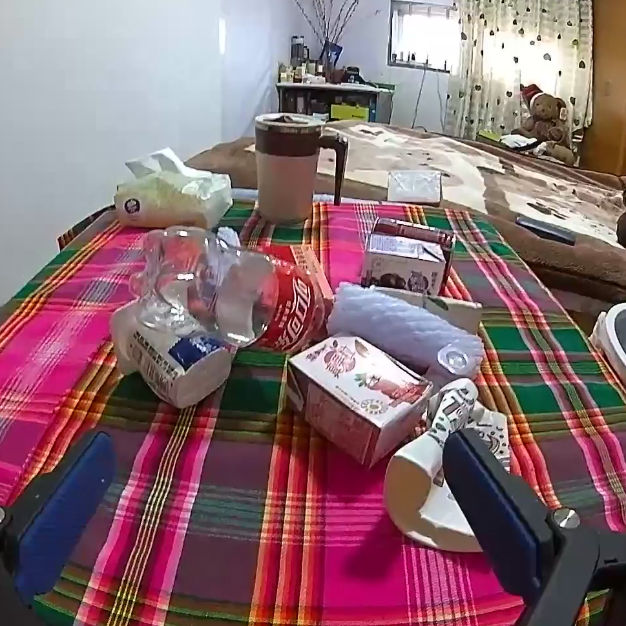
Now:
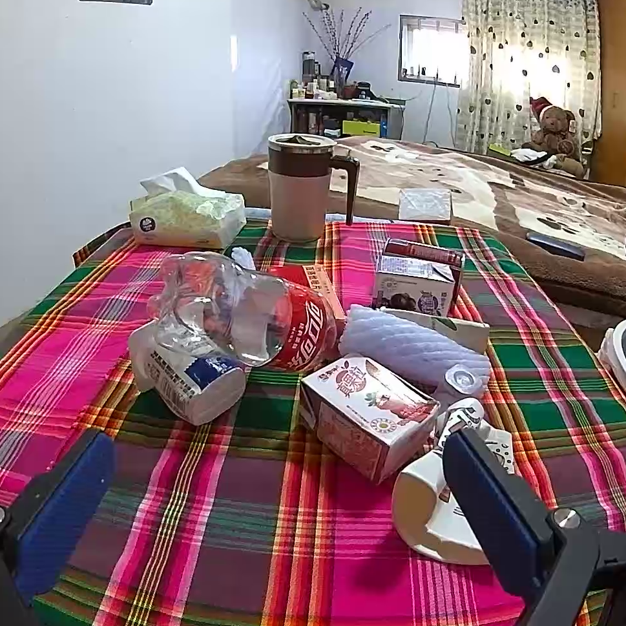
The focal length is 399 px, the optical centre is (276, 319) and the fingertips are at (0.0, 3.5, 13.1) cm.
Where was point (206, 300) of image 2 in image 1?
[189, 277]
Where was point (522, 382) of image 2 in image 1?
[515, 364]
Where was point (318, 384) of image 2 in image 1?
[306, 364]
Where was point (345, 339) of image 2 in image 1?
[334, 318]
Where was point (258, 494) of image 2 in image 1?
[244, 479]
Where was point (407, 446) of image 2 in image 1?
[399, 428]
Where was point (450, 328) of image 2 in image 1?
[441, 308]
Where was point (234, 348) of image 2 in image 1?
[219, 327]
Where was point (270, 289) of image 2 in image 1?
[256, 267]
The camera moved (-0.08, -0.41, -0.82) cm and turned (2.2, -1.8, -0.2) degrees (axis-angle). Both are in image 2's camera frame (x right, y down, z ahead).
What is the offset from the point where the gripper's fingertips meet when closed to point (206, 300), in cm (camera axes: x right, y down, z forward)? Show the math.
In image 1: (189, 277)
Lens distortion: small
Corrected for the turn = (189, 277) rotated by (-2.2, 1.8, 0.2) degrees = (202, 292)
Parallax in y = 292 - 300 = -8 px, too small to triangulate
Depth: about 21.2 cm
Right of the camera = (x - centre x) * depth / focal length = (206 - 276) * 21.2 / 399 = -3.7 cm
Down from the camera = (y - centre y) * depth / focal length = (300 - 319) * 21.2 / 399 = -1.0 cm
Offset = (right, down, depth) - fingertips = (-3.7, -1.0, 21.2) - (0.0, 3.5, 13.1) = (-3.7, -4.5, 8.1) cm
Between the fingers? no
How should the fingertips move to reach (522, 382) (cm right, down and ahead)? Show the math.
In image 1: (515, 364)
Lens distortion: too large to triangulate
Depth: about 28.1 cm
Right of the camera: about 20.3 cm
Down from the camera: about 5.1 cm
Offset = (right, down, depth) - fingertips = (20.3, 5.1, 28.1) - (0.0, 3.5, 13.1) = (20.3, 1.6, 15.0) cm
Between the fingers? no
